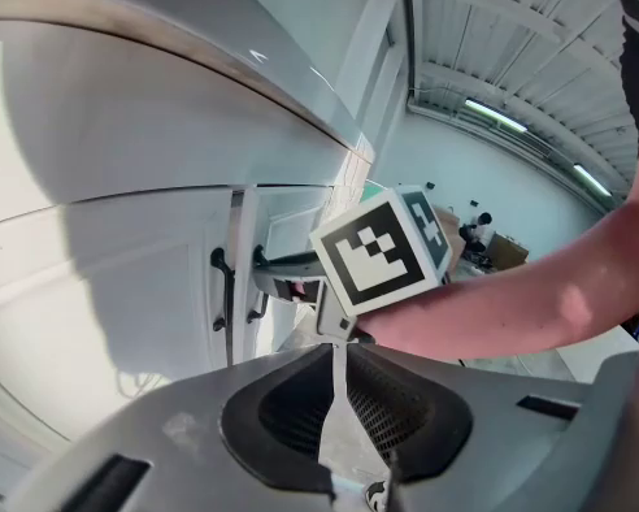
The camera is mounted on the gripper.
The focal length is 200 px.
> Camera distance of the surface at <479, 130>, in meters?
2.615
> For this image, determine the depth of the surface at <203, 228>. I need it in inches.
6.6
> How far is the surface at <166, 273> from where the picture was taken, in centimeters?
14.7
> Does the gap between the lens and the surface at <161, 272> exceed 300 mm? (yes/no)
no
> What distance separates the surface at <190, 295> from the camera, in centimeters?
18.2
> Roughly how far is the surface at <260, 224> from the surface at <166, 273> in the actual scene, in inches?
4.7
